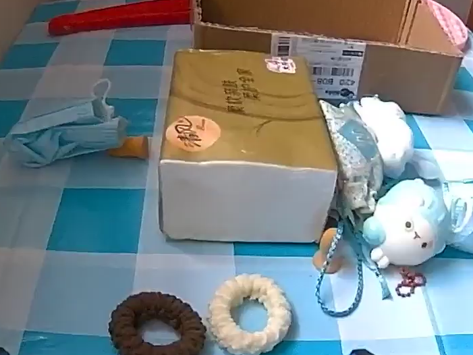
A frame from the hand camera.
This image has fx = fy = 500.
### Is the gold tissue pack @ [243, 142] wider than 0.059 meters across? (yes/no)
yes

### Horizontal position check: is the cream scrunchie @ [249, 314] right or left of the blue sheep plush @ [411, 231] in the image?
left

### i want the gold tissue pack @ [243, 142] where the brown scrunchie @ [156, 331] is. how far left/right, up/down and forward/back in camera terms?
left: 0.05 meters / down: 0.10 meters / back: 0.01 meters

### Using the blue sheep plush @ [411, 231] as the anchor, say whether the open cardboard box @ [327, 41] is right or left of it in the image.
left

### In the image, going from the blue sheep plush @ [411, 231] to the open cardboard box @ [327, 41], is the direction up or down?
up

